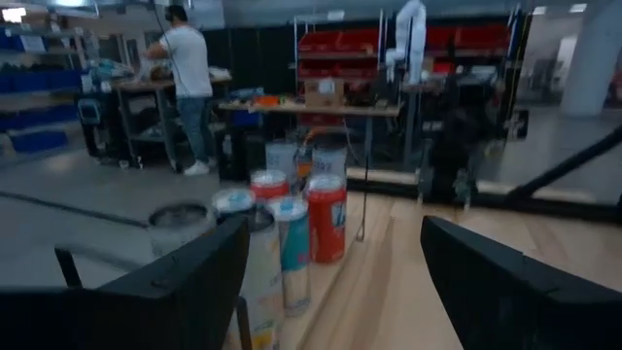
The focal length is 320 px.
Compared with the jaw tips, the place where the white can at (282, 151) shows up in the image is higher.
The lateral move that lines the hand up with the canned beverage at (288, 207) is 3.9 centimeters left.
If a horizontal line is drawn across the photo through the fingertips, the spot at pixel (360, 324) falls below it.
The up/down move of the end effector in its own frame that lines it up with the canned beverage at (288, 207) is 9.7 centimeters down.
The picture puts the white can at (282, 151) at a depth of 53.9 centimeters.
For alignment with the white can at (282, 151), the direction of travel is left.
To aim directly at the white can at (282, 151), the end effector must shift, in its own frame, down.
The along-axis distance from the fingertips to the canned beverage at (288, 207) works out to 22.6 centimeters.
